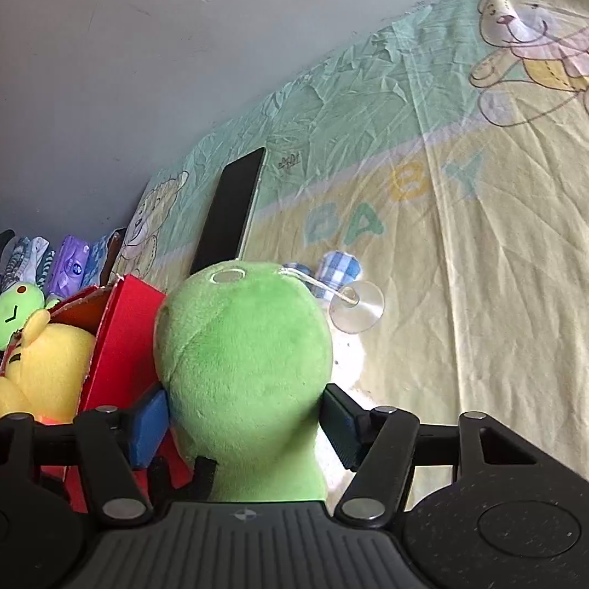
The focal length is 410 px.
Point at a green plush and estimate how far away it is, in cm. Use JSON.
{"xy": [242, 348], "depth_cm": 11.8}
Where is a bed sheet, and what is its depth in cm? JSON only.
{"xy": [491, 150], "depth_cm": 24.1}
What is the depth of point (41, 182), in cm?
81.7
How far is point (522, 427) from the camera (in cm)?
16.0
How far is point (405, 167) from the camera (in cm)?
29.8
